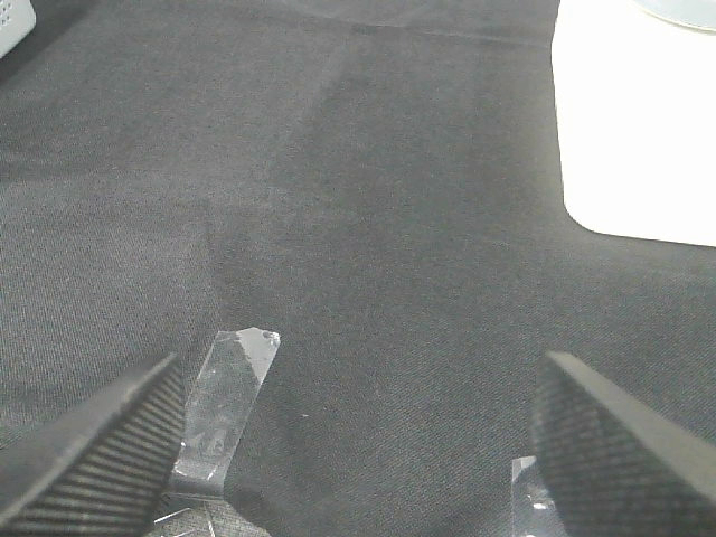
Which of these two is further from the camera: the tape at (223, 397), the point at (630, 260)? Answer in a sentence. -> The more distant is the point at (630, 260).
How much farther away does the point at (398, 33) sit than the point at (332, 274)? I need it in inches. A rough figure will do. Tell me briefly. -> 8 inches more distance.
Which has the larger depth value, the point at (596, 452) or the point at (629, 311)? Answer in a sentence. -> That would be the point at (629, 311).
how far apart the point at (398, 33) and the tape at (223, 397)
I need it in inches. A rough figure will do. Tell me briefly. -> About 17 inches apart.
